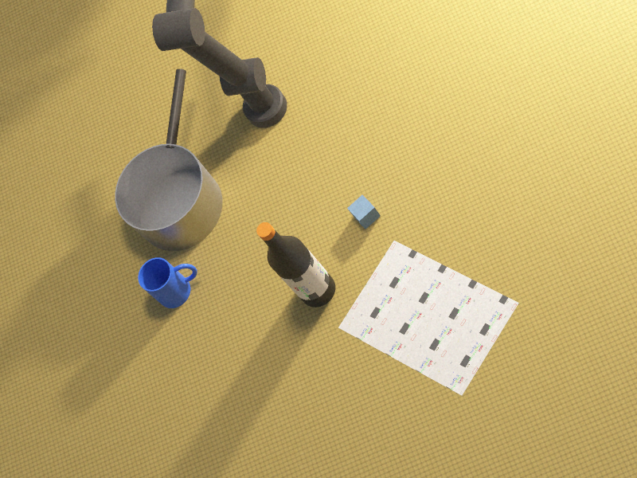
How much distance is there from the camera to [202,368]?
294.7 centimetres

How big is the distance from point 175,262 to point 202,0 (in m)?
0.65

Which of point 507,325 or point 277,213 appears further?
point 277,213

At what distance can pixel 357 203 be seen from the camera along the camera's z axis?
2.93 metres

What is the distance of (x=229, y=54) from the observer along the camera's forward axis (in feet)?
9.49

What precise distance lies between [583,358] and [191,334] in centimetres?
80.9

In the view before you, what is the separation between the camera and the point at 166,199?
3.14 m

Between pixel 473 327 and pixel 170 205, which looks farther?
pixel 170 205

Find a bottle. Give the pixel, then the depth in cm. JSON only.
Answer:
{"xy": [297, 267], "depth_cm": 275.5}

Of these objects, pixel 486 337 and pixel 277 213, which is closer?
pixel 486 337

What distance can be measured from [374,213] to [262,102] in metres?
0.36

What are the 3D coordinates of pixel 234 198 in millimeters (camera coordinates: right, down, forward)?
(-179, -85, 3087)

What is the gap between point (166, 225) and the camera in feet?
10.21

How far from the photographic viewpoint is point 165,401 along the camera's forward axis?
115.94 inches

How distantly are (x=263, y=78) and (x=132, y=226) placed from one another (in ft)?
1.35

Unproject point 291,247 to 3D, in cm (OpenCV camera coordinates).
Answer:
(-5.2, 1.6, 273.5)

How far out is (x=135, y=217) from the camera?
3.12 metres

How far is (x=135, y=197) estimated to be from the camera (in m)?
3.13
